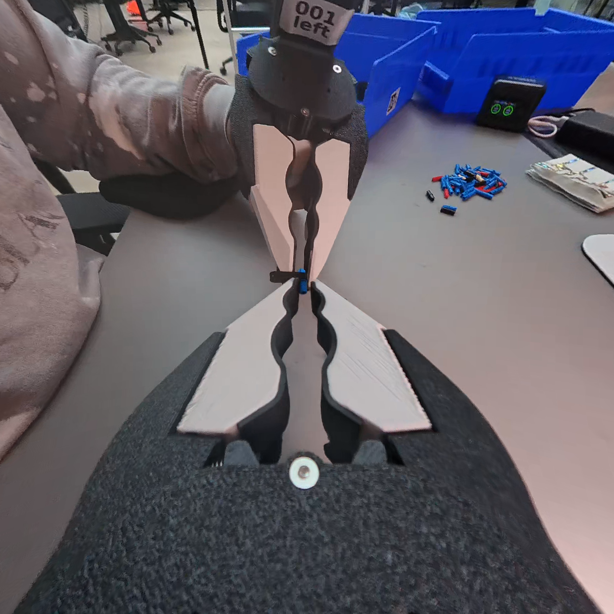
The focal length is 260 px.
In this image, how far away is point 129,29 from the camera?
10.708 feet

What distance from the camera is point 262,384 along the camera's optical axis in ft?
0.246

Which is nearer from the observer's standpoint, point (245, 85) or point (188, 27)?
point (245, 85)

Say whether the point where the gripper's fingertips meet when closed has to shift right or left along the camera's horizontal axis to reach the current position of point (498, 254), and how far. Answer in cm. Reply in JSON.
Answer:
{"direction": "right", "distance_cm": 19.7}

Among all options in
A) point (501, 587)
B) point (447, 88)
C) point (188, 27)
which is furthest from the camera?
point (188, 27)

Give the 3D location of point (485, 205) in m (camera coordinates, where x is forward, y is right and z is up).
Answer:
(0.312, 0.217, 0.123)

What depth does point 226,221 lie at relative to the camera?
296mm

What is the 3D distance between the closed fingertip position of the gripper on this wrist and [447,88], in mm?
516

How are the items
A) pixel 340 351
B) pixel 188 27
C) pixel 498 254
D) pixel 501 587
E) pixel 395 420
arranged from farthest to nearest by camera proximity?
pixel 188 27, pixel 498 254, pixel 340 351, pixel 395 420, pixel 501 587

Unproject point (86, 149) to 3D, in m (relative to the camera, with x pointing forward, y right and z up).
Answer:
(0.295, -0.252, 0.180)

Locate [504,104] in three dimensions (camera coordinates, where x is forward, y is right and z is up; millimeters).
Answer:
(408, 313, 321)

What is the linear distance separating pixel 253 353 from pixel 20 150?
10.76 inches

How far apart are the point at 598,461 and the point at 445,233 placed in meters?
0.218

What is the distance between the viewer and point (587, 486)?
153mm

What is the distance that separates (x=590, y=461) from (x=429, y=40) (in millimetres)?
605

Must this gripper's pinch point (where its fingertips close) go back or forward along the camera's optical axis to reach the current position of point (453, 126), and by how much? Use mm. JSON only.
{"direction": "forward", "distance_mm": 289}

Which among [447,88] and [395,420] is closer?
[395,420]

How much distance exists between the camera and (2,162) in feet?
0.594

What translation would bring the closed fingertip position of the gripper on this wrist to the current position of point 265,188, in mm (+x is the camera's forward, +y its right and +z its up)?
(5, -25, 58)

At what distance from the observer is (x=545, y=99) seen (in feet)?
1.541

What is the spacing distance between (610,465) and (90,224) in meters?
0.612

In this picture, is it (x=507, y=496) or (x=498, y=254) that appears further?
(x=498, y=254)

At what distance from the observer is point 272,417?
0.228 ft

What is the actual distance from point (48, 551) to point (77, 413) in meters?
0.072

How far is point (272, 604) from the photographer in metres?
0.037

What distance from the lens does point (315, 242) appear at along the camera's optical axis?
0.161m

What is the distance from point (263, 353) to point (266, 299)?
0.034 meters
